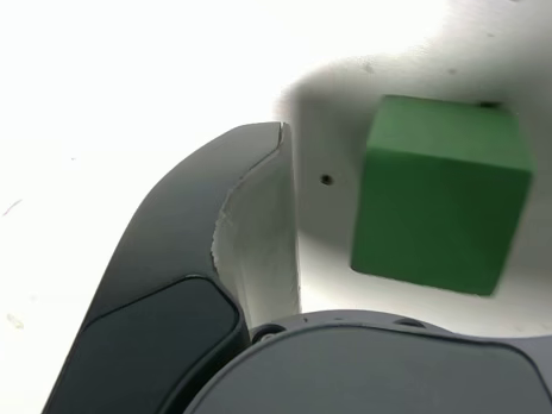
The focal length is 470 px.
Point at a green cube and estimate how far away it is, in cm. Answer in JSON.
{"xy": [447, 175], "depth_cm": 11.0}
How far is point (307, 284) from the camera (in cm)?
19.1
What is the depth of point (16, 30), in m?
0.173
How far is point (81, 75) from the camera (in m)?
0.174
